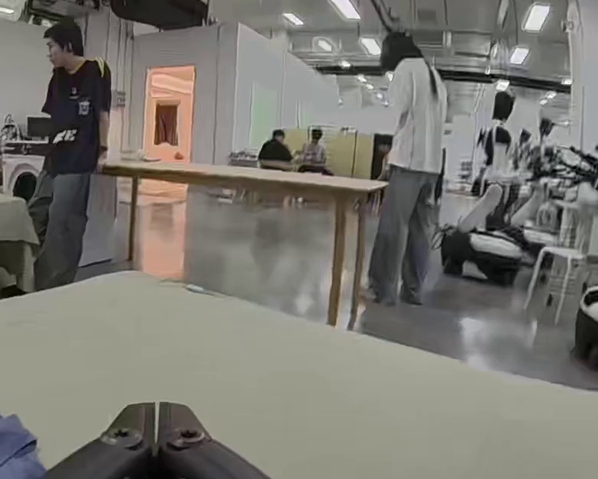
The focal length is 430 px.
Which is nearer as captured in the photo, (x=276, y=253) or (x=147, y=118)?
(x=276, y=253)

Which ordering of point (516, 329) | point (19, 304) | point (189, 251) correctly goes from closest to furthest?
1. point (19, 304)
2. point (516, 329)
3. point (189, 251)

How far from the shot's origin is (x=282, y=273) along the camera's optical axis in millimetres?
3409

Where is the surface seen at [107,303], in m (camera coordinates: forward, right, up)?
(0.957, -0.452, -0.159)

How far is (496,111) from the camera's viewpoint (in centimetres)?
346.2

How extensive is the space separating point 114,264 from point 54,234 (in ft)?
3.17

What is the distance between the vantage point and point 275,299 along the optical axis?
2744 millimetres

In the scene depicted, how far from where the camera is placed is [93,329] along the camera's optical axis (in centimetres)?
80.4

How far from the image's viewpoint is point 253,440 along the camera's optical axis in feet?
1.83

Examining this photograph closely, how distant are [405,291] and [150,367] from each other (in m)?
2.41

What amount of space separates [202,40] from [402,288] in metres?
6.04

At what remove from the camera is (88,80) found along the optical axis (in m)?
1.95

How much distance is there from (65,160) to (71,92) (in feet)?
1.23

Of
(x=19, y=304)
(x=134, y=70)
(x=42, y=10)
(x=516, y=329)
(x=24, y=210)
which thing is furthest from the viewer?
(x=134, y=70)

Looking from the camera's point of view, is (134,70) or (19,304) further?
(134,70)

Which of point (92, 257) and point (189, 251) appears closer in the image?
point (92, 257)

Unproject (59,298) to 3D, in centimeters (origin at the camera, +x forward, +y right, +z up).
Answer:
(94.1, -58.0, -15.2)

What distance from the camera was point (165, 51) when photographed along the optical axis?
7250 millimetres

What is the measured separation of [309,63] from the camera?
885.1cm

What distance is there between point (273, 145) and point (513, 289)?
4.20 meters

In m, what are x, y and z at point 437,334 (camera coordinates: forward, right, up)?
(2.402, 0.803, -0.522)

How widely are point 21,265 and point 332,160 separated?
6.82m

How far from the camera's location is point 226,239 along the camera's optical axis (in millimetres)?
4447
